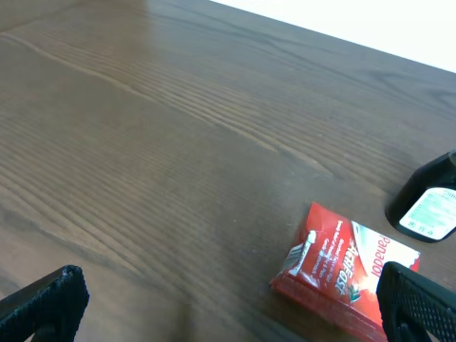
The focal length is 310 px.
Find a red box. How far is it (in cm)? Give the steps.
Location: (339, 255)
Opposite edges: (325, 318), (368, 228)
Apparent span = √((368 − 325)² + (318 − 228)²) = 100 px
Actual span ≈ 7.3 cm
Distance = focal length × actual span / apparent span = 310 × 7.3 / 100 = 22.6 cm
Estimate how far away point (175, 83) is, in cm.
40.6
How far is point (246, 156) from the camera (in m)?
0.324
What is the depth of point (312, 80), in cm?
44.3
